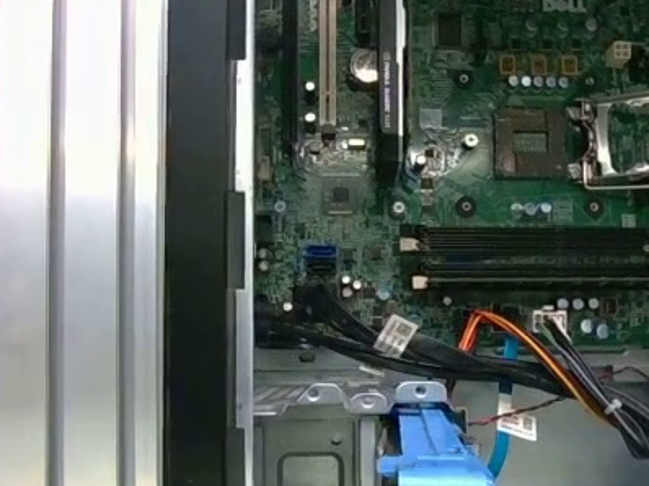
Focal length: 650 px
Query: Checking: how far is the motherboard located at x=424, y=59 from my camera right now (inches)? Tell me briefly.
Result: The depth of the motherboard located at x=424, y=59 is 14.8 inches.
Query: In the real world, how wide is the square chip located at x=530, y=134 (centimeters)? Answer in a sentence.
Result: The square chip located at x=530, y=134 has a width of 4.1 centimeters.
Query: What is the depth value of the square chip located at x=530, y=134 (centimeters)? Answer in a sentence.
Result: The range from the camera to the square chip located at x=530, y=134 is 37.5 centimeters.
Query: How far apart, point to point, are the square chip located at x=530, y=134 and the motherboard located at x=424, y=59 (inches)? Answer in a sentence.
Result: The segment joining the square chip located at x=530, y=134 and the motherboard located at x=424, y=59 has a length of 3.0 inches.
